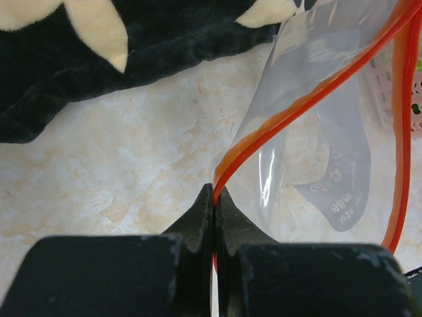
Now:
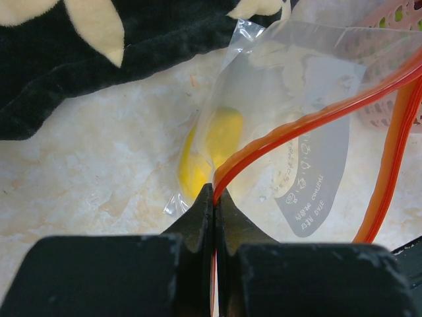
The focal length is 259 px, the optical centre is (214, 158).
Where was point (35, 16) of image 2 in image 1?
[36, 21]
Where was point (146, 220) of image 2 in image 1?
[146, 228]
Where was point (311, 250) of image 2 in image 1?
on the gripper
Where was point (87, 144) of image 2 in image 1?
[90, 148]
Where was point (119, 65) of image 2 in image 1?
[122, 71]
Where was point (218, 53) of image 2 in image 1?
[226, 60]
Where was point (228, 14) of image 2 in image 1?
[237, 21]
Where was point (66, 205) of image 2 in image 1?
[68, 208]
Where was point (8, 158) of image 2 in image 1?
[13, 159]
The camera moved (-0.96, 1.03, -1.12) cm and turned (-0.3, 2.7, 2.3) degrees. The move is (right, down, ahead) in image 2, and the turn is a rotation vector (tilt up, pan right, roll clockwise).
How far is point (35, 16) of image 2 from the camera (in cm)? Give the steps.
Match in image 1: (36, 21)
Lens distortion: small
With the camera's turn undone = (36, 21) rotated by (0.3, -2.7, -2.3) degrees = (11, 22)
Disparity in x = 11 - 35 = -24 px
Pixels from centre = 11 - 214 = -203 px
Depth = (focal length * move right - pixels from centre * move ahead) / disparity = (259 * (-0.96) - (-203) * (-1.12)) / (-24) = (-248.64 - 227.36) / (-24) = -476 / (-24) = 19.8 cm
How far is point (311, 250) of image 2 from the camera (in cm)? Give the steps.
Match in image 1: it moves with the camera, so can't triangulate
Depth: about 3.3 cm
